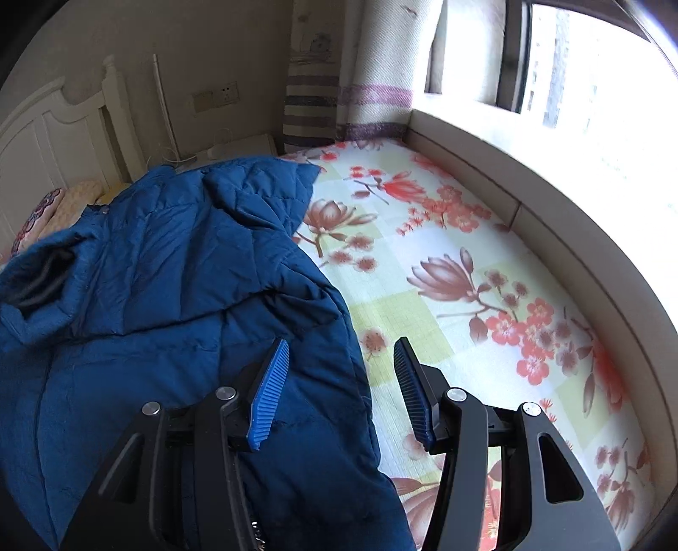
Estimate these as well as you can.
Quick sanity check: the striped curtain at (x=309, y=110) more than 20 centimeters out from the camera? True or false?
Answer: True
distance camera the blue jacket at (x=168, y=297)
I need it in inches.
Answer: Around 5.4 inches.
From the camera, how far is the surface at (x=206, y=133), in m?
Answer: It's about 0.795 meters away.
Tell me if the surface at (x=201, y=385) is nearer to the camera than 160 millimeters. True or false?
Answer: True
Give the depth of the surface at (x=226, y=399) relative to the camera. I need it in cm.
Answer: 6.9 centimeters, roughly.
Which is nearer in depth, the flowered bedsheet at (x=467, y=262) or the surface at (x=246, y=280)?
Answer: The surface at (x=246, y=280).
